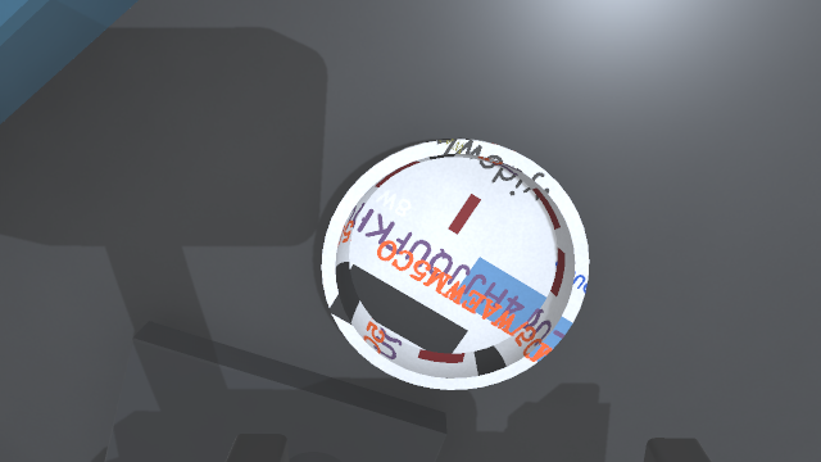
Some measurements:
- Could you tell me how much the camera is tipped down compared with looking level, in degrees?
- 73°
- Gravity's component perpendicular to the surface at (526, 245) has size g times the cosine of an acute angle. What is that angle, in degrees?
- 0°
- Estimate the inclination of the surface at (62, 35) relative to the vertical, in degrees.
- 0°
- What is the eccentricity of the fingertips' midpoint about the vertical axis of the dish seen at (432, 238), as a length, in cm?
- 3 cm
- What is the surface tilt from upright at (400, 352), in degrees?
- 18°
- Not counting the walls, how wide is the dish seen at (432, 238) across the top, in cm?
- 5 cm
